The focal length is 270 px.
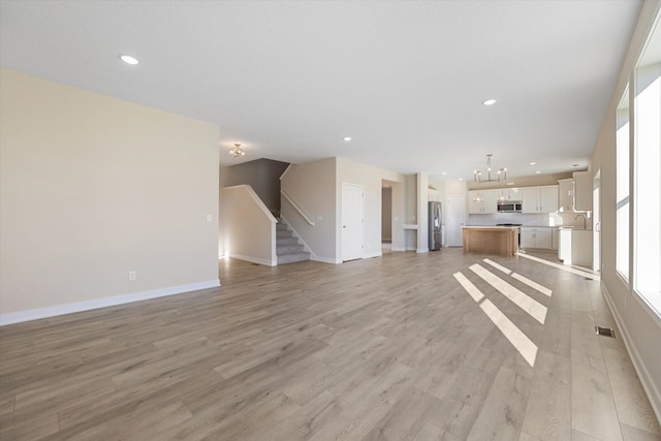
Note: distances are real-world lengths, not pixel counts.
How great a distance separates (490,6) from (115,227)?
4645 mm

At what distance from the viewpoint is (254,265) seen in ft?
21.3

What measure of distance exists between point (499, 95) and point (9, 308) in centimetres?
614

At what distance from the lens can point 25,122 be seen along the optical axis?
118 inches

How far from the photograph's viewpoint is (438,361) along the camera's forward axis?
7.07 ft

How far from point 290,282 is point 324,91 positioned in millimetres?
3155

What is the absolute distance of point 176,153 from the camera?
13.6ft

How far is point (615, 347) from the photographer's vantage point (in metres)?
2.40

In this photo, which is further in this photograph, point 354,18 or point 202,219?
point 202,219

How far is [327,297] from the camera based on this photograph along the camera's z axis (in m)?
3.89

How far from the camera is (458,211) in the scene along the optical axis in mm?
10969

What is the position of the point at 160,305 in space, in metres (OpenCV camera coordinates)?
(-2.25, 1.12, 3.58)

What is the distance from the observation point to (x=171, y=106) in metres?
3.83

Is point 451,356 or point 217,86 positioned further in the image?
point 217,86

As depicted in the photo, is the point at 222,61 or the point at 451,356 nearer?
the point at 451,356

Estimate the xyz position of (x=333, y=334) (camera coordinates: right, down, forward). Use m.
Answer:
(0.03, 1.12, 2.68)

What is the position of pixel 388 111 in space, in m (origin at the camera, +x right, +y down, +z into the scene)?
(0.85, -1.59, 3.94)

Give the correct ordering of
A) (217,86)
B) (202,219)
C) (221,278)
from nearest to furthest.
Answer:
(217,86)
(202,219)
(221,278)

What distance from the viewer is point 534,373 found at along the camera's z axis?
1990 mm

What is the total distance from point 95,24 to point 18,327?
10.1ft

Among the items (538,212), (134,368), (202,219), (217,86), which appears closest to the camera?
(134,368)

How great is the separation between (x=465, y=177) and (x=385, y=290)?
7692 mm

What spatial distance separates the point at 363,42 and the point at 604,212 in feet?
13.6
